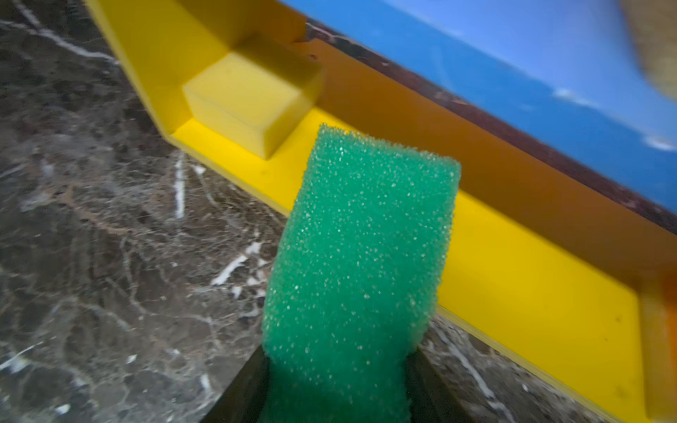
Using depth, how far is the point at [217, 220] from the point at [359, 309]? A rough figure will do. Reply in plain English.
Answer: 14 centimeters
Identify the one closer to the camera: the point at [359, 309] or the point at [613, 362]. Reply in plain English.
Answer: Looks like the point at [359, 309].
Is the point at [343, 257] nearer than 5 centimeters to the camera or not? Write 1 for yes and 0 for no.
Answer: 0
dist the point at [580, 55] to the point at [613, 362]? A rough figure will do. Reply in plain English.
Answer: Best guess: 22 centimeters.
I need to know: is the point at [63, 387] over 8 centimeters from the camera? Write 1 for yes and 0 for no.
Answer: 1
